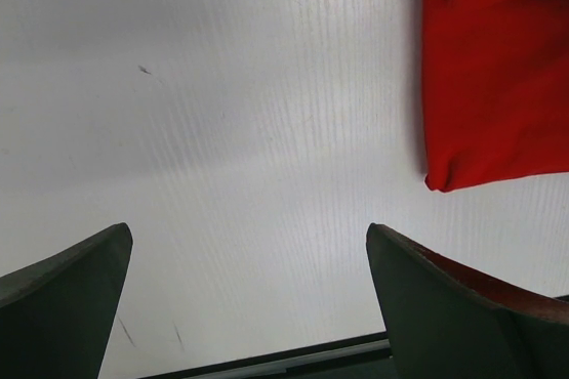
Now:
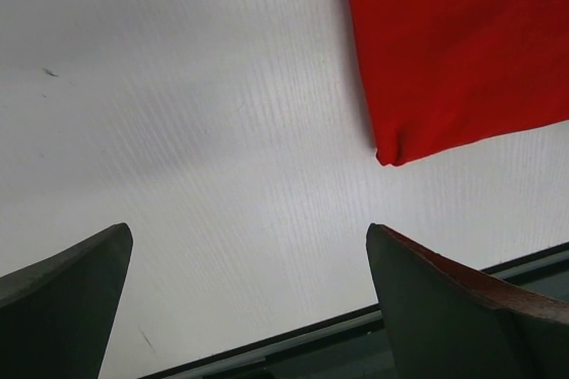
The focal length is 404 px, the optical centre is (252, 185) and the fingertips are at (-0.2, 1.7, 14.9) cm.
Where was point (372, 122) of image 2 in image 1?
[426, 148]
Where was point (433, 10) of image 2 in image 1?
[498, 51]
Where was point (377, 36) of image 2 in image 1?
[444, 68]
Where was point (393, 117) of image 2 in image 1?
[448, 144]
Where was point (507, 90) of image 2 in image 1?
[559, 132]
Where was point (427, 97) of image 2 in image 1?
[483, 130]
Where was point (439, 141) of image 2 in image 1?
[489, 173]
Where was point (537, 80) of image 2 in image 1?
out of view
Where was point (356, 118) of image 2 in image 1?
[411, 143]
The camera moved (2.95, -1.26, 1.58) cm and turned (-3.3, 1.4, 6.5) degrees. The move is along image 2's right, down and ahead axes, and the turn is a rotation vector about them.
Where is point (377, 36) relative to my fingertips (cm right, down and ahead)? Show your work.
Match in image 1: (444, 68)
Lens distortion: small
With the camera's turn undone = (444, 68) rotated by (3.3, -1.4, -6.5) degrees = (420, 23)
Parallax in x = 420 - 377 = 43 px
Pixels from centre = 420 - 252 = 168 px
Depth = (focal length · move right - pixels from centre · move ahead) / parallax = (404 · 2.95 - 168 · 1.58) / 43 = (1191.8 - 265.44) / 43 = 926.36 / 43 = 21.5 cm
Right of the camera ≈ 6.8 cm
Down from the camera ≈ -8.0 cm
Offset = (right, down, depth) - fingertips = (6.8, -8.0, 21.5) - (-0.2, 1.7, 14.9) = (7.0, -9.7, 6.6) cm
Between the fingers? no
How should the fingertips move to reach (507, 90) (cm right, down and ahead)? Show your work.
Match in image 1: (559, 132)
Lens distortion: small
With the camera's turn undone = (559, 132) rotated by (3.3, -1.4, -6.5) degrees = (538, 76)
Parallax in x = 538 - 507 = 31 px
Pixels from centre = 538 - 252 = 286 px
Depth = (focal length · move right - pixels from centre · move ahead) / parallax = (404 · 2.95 - 286 · 1.58) / 31 = (1191.8 - 451.88) / 31 = 739.92 / 31 = 23.9 cm
Right of the camera ≈ 15.4 cm
Down from the camera ≈ -5.7 cm
Offset = (right, down, depth) - fingertips = (15.4, -5.7, 23.9) - (-0.2, 1.7, 14.9) = (15.6, -7.4, 9.0) cm
Between the fingers? no
